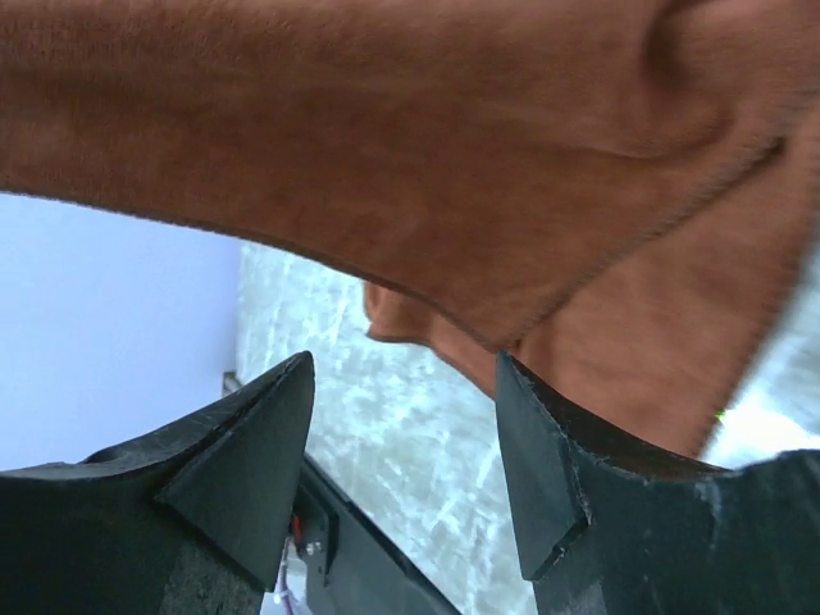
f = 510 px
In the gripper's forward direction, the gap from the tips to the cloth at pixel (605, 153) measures 8 cm.
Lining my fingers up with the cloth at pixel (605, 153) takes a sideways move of 7 cm to the right.
